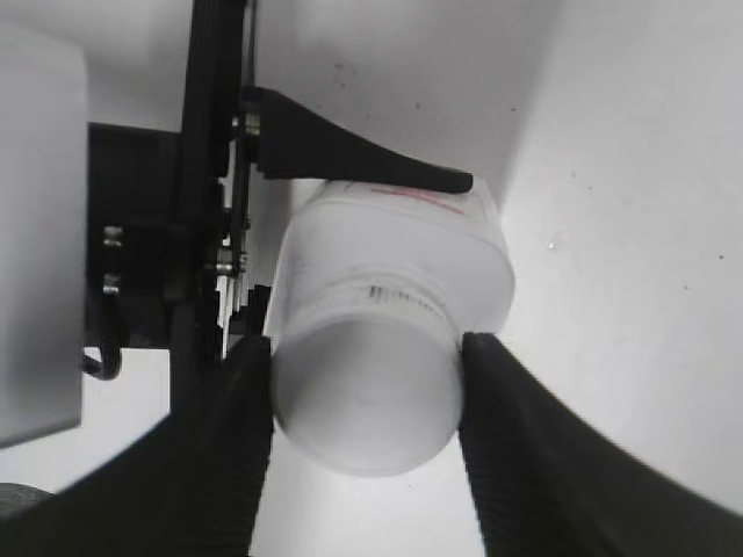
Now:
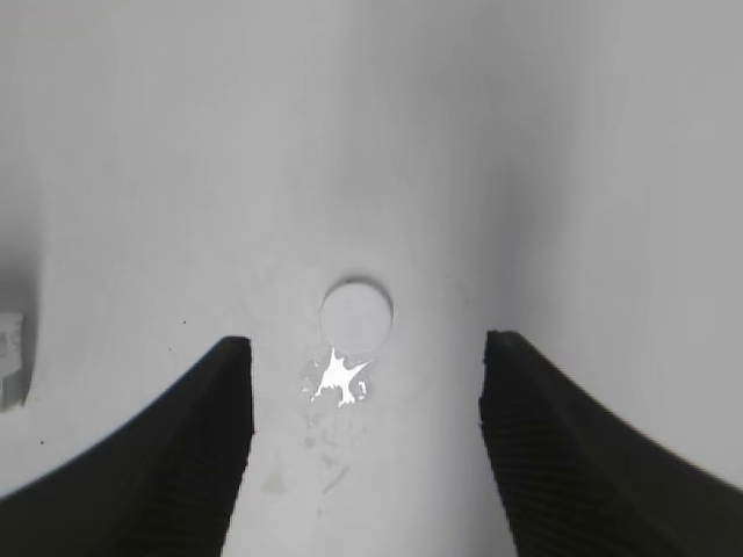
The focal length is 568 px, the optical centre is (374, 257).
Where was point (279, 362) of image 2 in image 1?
out of view
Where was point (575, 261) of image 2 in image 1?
out of view
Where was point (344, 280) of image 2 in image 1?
out of view
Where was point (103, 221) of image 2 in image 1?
[637, 102]
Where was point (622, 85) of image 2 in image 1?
out of view
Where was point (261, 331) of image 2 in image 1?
out of view
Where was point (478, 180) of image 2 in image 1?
out of view
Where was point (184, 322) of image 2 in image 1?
[704, 271]
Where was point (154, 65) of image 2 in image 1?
out of view
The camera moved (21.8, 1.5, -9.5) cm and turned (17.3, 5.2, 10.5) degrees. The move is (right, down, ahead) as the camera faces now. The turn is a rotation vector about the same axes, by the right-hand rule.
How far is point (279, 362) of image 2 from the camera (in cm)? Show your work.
In image 1: out of view, so can't triangulate
Estimated depth ≈ 31.8 cm
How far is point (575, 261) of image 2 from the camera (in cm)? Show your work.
In image 1: out of view, so can't triangulate
Estimated depth ≈ 30.7 cm
